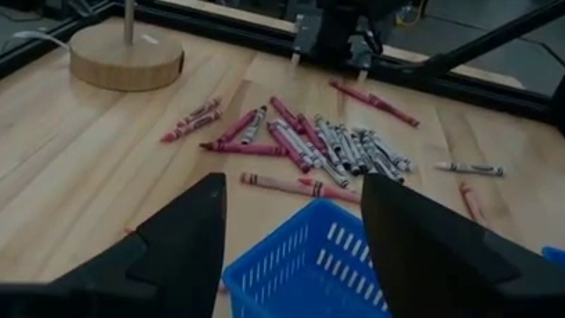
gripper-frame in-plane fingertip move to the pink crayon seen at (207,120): Left: 7 centimeters; down: 12 centimeters
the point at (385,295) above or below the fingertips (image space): Below
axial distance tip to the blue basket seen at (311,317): 15 centimeters
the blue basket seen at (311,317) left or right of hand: Right
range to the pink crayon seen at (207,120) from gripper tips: 40 centimeters
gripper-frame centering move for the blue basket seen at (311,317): Right: 2 centimeters; down: 18 centimeters
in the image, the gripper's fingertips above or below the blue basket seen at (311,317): Above
